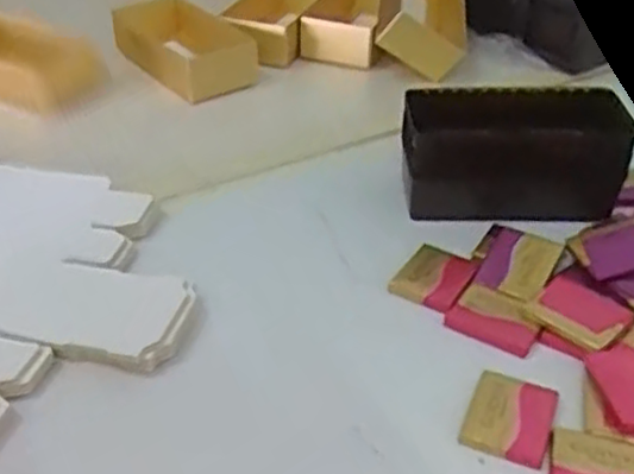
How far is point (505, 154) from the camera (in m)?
0.430
